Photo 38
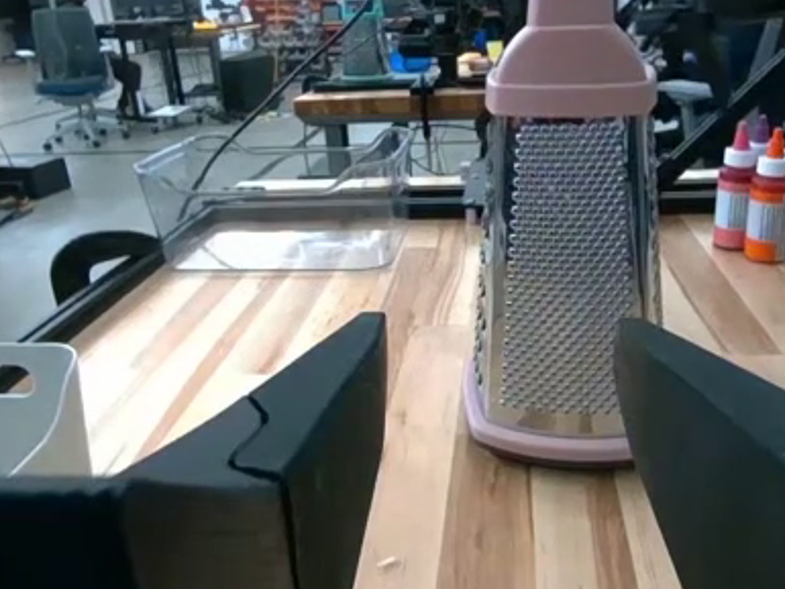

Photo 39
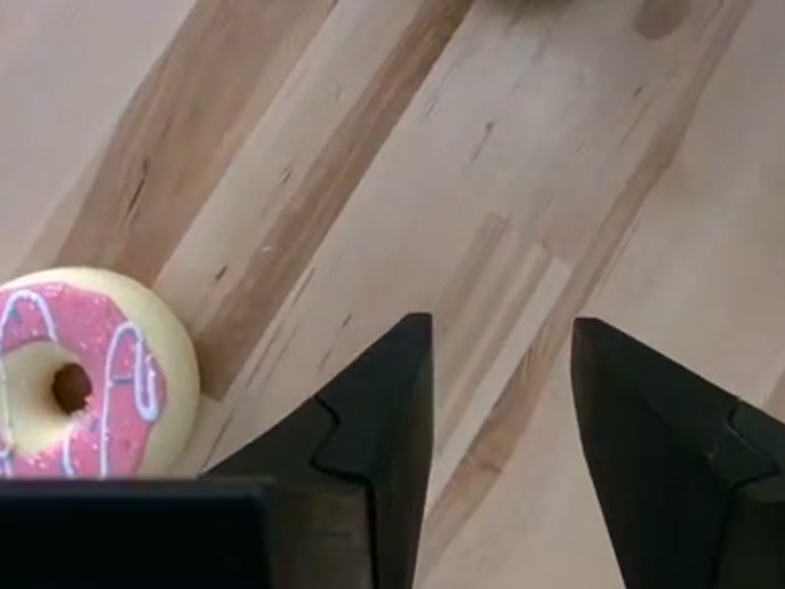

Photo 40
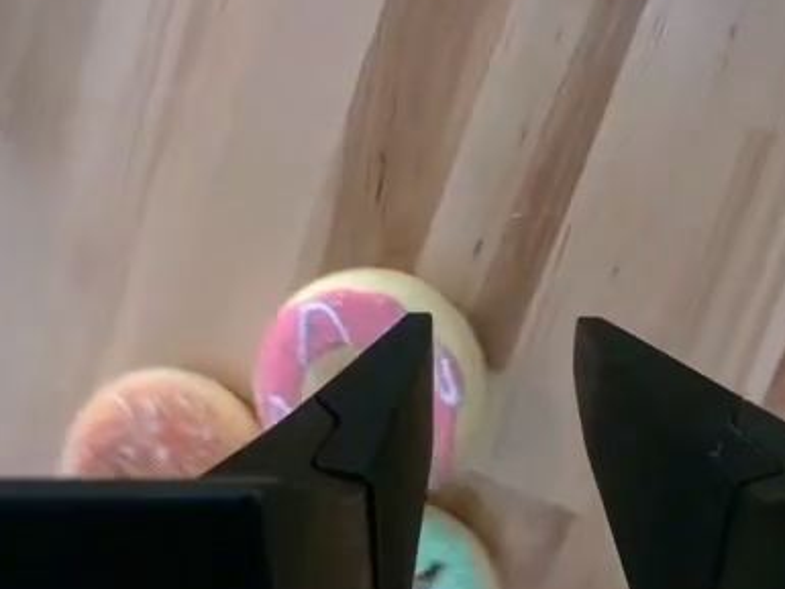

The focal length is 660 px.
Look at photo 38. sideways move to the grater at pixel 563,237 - 4.7 cm to the right
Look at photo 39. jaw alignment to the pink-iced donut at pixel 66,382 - 14.8 cm to the left and 7.3 cm down
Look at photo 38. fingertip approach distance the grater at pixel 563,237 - 20.8 cm
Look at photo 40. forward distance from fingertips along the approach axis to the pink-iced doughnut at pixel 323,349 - 10.8 cm
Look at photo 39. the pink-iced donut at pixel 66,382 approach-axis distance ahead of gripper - 10.9 cm
